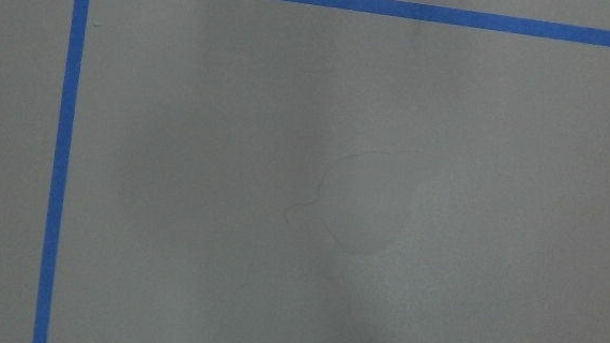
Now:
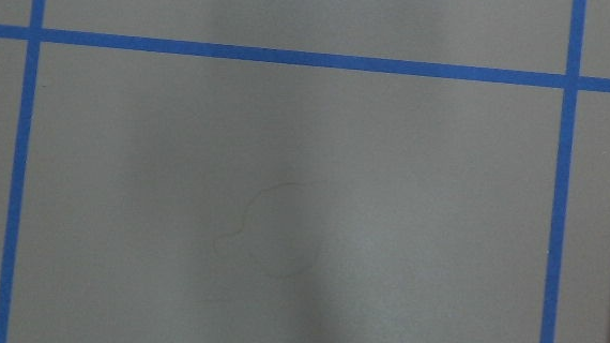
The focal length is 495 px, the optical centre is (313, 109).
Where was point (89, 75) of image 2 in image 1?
[148, 15]
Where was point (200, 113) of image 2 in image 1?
[275, 65]
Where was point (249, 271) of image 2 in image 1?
[324, 245]
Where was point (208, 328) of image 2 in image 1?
[275, 303]
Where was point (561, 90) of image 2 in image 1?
out of view
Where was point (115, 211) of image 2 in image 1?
[175, 172]
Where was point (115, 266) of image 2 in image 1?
[173, 232]
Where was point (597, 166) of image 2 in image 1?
out of view
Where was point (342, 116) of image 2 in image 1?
[439, 76]
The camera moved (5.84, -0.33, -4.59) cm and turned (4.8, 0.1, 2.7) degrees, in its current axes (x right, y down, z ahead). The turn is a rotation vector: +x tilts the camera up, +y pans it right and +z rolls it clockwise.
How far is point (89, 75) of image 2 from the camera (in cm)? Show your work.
Same point in image 1: (148, 15)
Lens distortion: small
Corrected for the turn = (148, 15) rotated by (-4.8, -0.1, -2.7) degrees = (146, 65)
Disparity in x = 146 − 89 = 57 px
Pixels from centre = 146 − 313 = -167 px
Depth = (focal length × move right − pixels from centre × move ahead) / disparity = (495 × 5.84 − (-167) × (-4.59)) / 57 = (2890.8 − 766.53) / 57 = 2124.27 / 57 = 37.3 cm
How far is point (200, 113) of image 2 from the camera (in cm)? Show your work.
Same point in image 1: (275, 65)
Lens distortion: small
Corrected for the turn = (275, 65) rotated by (-4.8, -0.1, -2.7) degrees = (273, 108)
Disparity in x = 273 − 200 = 73 px
Pixels from centre = 273 − 313 = -40 px
Depth = (focal length × move right − pixels from centre × move ahead) / disparity = (495 × 5.84 − (-40) × (-4.59)) / 73 = (2890.8 − 183.6) / 73 = 2707.2 / 73 = 37.1 cm
